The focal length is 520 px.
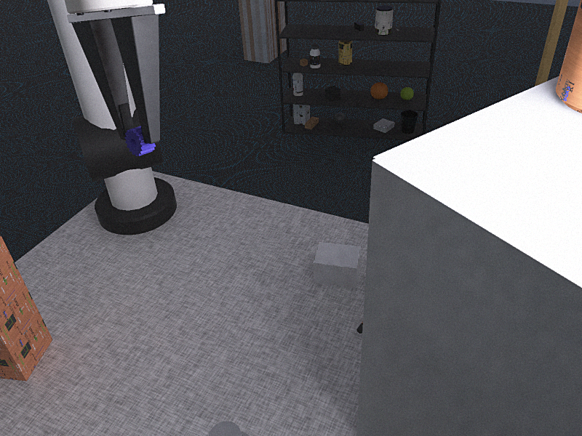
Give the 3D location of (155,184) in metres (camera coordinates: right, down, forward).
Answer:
(-0.243, -0.059, 0.935)

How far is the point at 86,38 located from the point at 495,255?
0.319 m

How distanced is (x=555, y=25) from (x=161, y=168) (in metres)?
1.684

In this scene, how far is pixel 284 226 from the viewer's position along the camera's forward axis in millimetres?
911

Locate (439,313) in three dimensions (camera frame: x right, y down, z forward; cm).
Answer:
(10.7, 6.9, 37.5)

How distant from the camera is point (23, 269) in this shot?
852mm

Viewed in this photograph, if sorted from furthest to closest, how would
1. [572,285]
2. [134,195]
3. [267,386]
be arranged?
[134,195] → [267,386] → [572,285]

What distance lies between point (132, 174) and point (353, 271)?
1.313 ft

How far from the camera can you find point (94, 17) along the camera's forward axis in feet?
1.242

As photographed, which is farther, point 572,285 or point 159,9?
point 159,9

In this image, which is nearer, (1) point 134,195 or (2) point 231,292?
(2) point 231,292

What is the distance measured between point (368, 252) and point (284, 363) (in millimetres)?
314

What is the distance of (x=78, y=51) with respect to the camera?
0.763 m

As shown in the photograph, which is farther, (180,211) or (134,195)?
(180,211)

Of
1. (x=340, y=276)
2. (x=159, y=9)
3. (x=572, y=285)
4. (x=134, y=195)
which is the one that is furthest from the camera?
(x=134, y=195)

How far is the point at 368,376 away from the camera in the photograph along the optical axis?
1.677 feet

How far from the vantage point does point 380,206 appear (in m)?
0.386

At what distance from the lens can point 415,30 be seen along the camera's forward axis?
7.710 ft

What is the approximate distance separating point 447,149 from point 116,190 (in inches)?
25.66

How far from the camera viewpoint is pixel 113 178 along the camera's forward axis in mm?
872

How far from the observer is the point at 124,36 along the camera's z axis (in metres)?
0.355

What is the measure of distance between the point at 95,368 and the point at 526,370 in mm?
555

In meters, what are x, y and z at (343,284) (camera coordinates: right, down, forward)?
(0.079, 0.100, 0.786)
